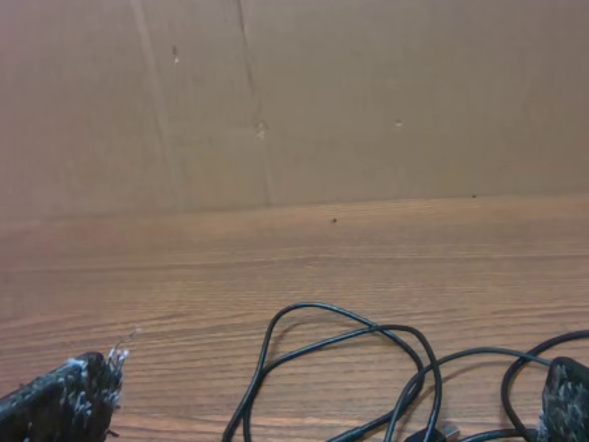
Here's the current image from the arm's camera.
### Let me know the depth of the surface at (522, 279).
40.8 cm.

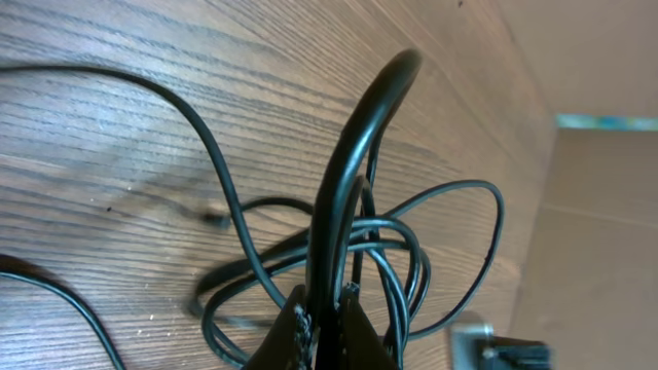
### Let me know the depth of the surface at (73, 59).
16.9 cm.

